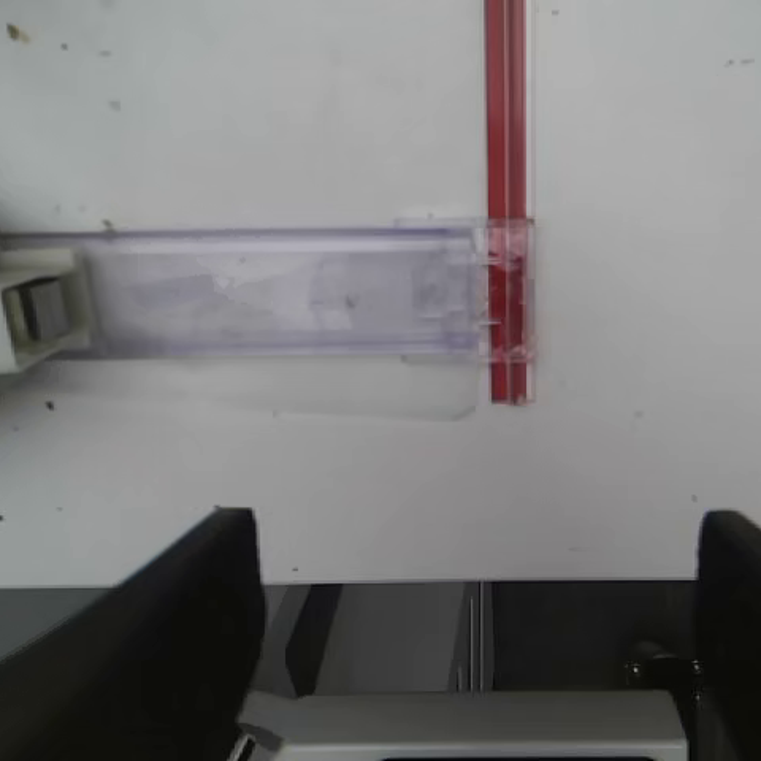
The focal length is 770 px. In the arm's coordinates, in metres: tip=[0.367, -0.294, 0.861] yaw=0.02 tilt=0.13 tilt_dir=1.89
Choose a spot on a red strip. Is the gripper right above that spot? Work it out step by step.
Red strip: pixel (504, 333)
Spot straight below the gripper: (489, 384)
Offset right in the picture ≈ 0.004 m
Offset up in the picture ≈ 0.015 m
Picture right, in the arm's axes = (cos(yaw), sin(yaw)) = (cos(0.02), sin(0.02)) = (1.000, 0.020)
Picture up, in the arm's axes = (-sin(yaw), cos(yaw)) = (-0.020, 1.000)
Move = offset right × picture right + offset up × picture up = 0.004 × (1.000, 0.020) + 0.015 × (-0.020, 1.000) = (0.004, 0.015) m
Target = tip + move = (0.367, -0.294) + (0.004, 0.015) = (0.371, -0.279) m
Distance to move = √(0.004² + 0.015²) = 0.016 m
Lined up (within 0.02 m)? 0.016 < 0.02, so yes
